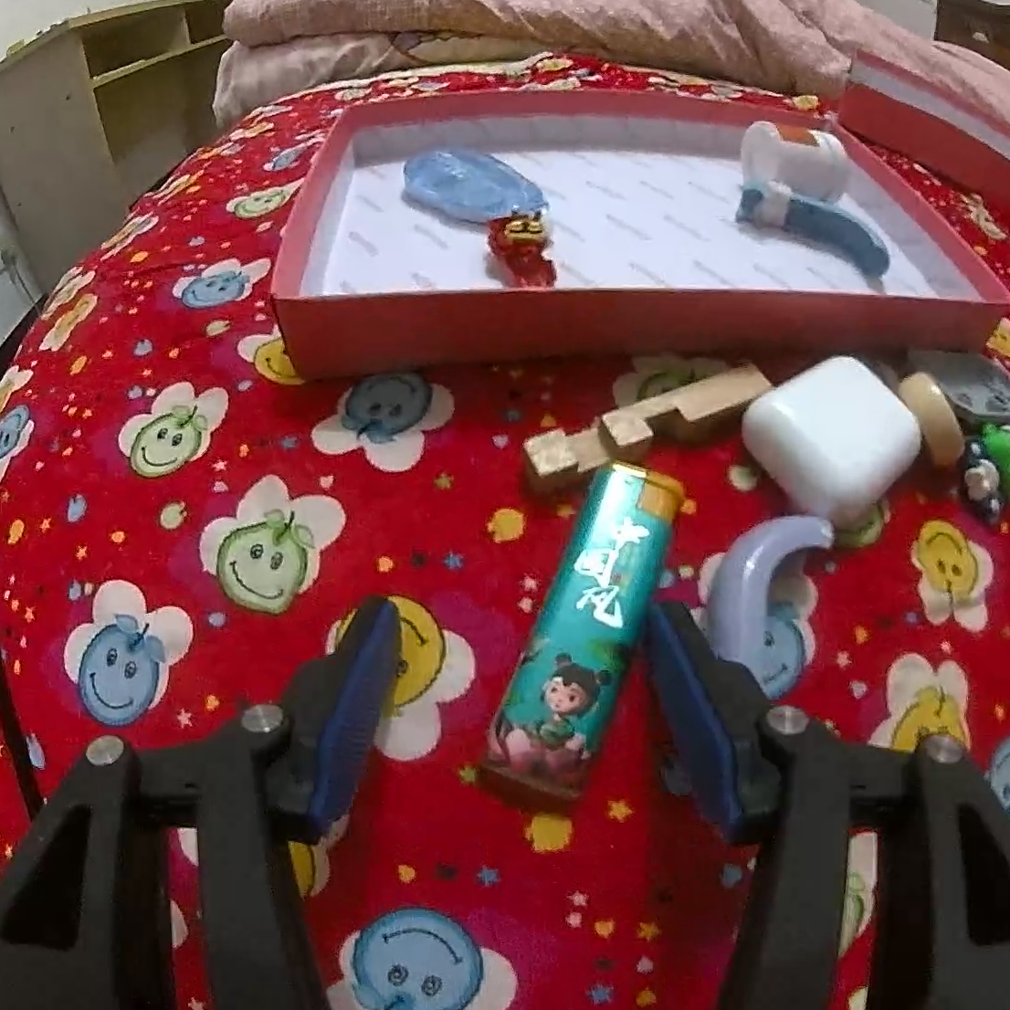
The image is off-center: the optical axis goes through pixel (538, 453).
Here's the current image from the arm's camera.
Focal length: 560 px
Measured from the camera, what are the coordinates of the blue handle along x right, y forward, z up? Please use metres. (0.130, 0.208, 0.116)
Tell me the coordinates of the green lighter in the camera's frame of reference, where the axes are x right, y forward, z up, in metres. (0.015, 0.115, -0.035)
